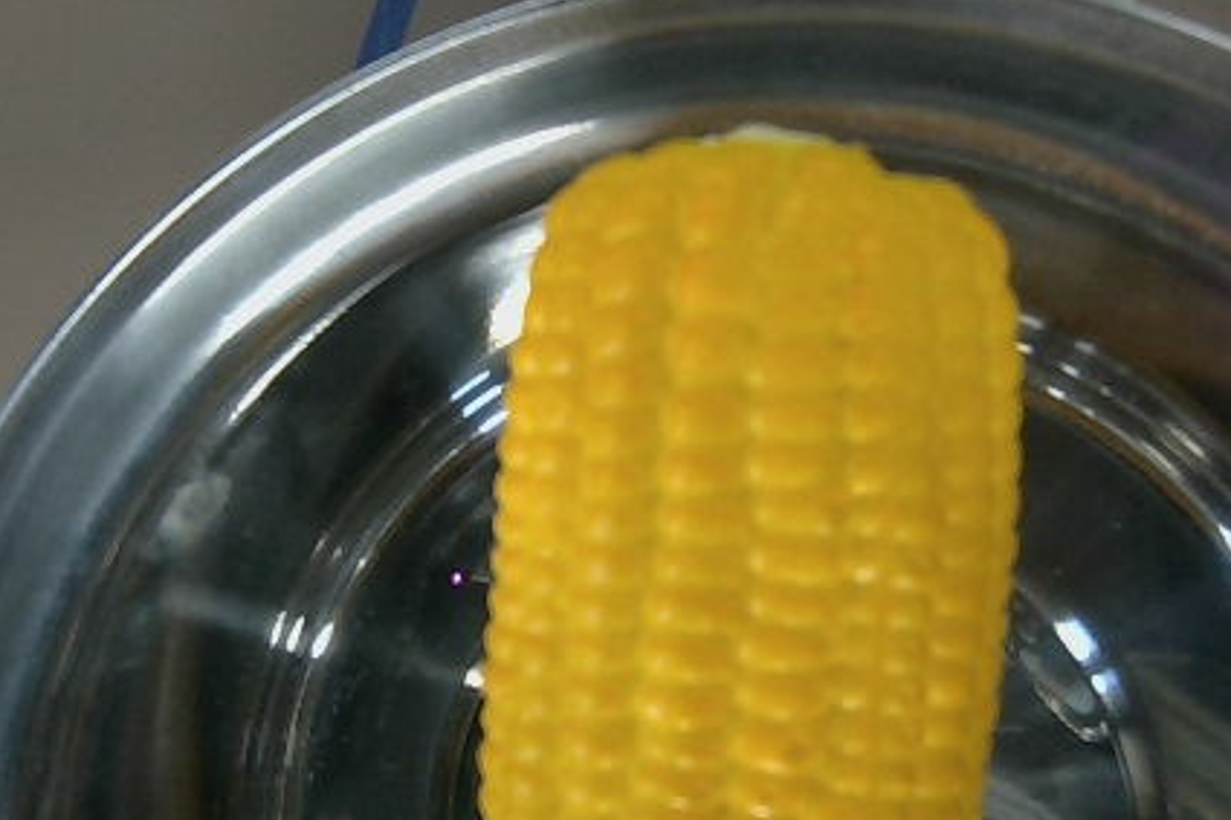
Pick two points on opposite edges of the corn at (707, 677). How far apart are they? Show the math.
Physical size ≈ 5.2 cm
Endpoints: (488, 660), (993, 700)
Size in pixels = √((993 − 488)² + (700 − 660)²) = 507 px
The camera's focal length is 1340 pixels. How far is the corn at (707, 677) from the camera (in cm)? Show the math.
Distance = focal length × physical size / size in pixels = 1340 × 5.2 / 507 = 13.7 cm
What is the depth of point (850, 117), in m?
0.177
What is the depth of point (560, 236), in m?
0.135
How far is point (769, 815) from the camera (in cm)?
12.8
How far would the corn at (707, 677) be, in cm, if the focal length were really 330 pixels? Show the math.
Distance = focal length × physical size / size in pixels = 330 × 5.2 / 507 = 3.4 cm
